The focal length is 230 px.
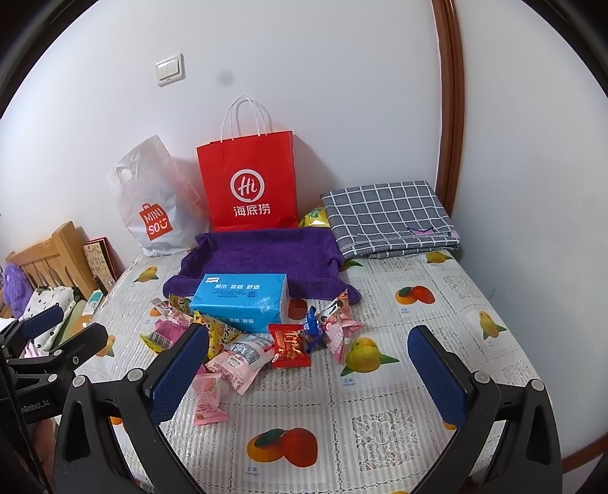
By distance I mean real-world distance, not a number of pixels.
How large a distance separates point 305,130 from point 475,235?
0.567 meters

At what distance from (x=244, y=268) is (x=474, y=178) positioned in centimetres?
66.5

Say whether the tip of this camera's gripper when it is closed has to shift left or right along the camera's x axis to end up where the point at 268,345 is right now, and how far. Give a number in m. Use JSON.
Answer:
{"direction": "left", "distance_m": 0.060}

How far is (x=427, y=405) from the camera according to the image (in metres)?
0.231

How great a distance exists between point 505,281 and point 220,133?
0.855 metres

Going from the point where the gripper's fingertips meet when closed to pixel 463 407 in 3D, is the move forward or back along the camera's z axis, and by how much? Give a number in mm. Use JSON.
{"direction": "back", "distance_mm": 77}

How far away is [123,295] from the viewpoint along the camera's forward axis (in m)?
0.442

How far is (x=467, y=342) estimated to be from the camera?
29.9cm

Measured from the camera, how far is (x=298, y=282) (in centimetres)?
41.7

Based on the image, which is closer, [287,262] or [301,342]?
[301,342]

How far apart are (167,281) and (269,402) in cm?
33.0

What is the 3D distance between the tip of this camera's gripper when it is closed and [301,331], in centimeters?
22.0

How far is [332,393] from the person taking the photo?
0.267 m

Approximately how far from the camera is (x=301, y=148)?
1.929 ft

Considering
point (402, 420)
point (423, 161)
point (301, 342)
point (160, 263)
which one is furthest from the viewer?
point (423, 161)

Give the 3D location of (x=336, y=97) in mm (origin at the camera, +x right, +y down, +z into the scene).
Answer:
(73, -425, 509)

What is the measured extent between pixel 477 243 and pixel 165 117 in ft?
3.187

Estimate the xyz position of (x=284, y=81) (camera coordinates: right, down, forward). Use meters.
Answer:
(-0.063, -0.457, 0.477)

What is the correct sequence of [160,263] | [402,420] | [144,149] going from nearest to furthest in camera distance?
[402,420], [144,149], [160,263]

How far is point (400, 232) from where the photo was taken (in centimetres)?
54.8

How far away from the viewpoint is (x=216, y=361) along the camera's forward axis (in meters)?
0.304

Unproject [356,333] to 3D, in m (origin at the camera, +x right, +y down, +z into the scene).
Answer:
(0.075, 0.118, 0.351)

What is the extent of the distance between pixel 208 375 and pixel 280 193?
1.398 ft

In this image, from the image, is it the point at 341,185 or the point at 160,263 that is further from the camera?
the point at 341,185

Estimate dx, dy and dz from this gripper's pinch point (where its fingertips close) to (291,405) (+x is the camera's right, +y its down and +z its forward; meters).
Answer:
(-0.023, 0.151, 0.127)

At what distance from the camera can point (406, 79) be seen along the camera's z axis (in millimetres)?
472

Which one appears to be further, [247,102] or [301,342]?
[247,102]
